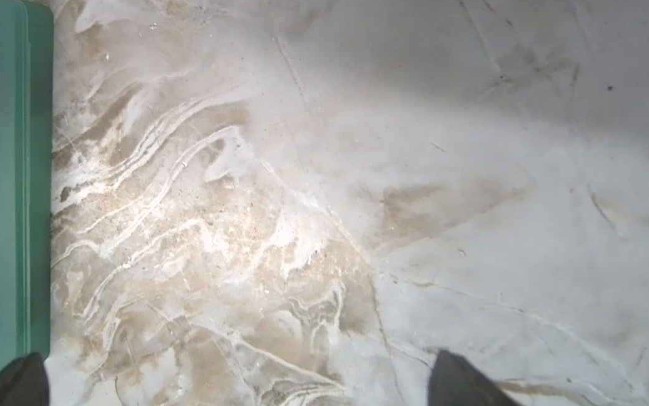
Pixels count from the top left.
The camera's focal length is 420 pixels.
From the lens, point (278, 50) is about 18.0 cm away.
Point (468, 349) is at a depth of 21.9 cm.
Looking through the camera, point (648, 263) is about 20.2 cm away.
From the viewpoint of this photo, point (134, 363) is 23.5 cm away.
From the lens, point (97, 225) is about 21.1 cm away.
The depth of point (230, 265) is 21.4 cm.
